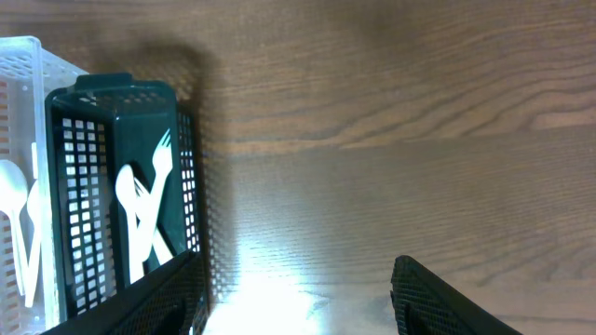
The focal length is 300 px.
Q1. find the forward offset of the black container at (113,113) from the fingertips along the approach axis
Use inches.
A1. 10.7in or so.

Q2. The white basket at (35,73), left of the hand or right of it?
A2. The answer is left.

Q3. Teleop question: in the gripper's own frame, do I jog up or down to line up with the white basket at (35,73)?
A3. Shift up.

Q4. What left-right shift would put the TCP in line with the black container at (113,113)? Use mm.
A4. Estimate: 215mm to the left.

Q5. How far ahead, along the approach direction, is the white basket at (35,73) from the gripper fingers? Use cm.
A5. 22.2cm in the pointing direction.

